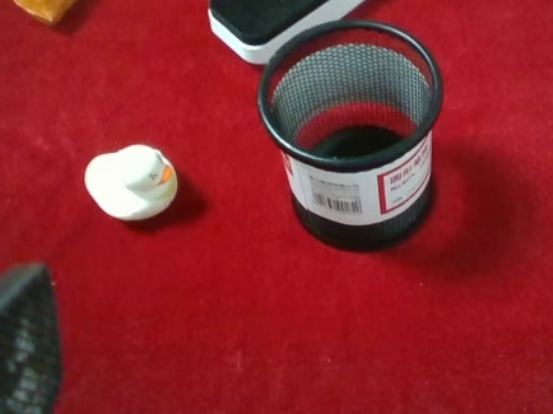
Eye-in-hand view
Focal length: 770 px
1. Is the tiny white rubber duck figurine still farther away than 0.1 m along the line the tool tip is pointing?
yes
2. The tiny white rubber duck figurine: left or right of the hand?
left
